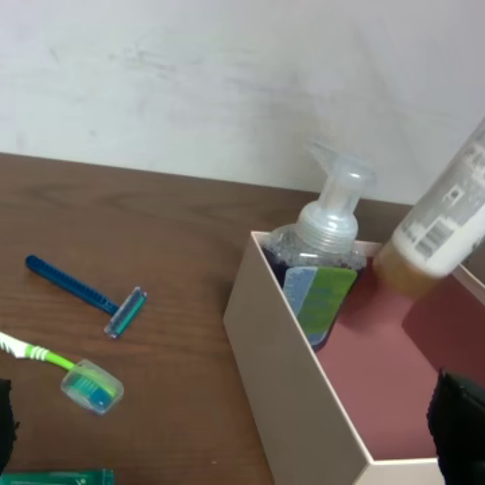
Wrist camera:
(1) Judging by the camera image, is 'the gripper is not to the right of the blue handle' false or true?
[A] false
[B] true
Solution: A
(2) If one arm comes in from the left edge of the photo and another from the right, which arm is nearer to the blue handle, right or left?
[A] right
[B] left
Solution: B
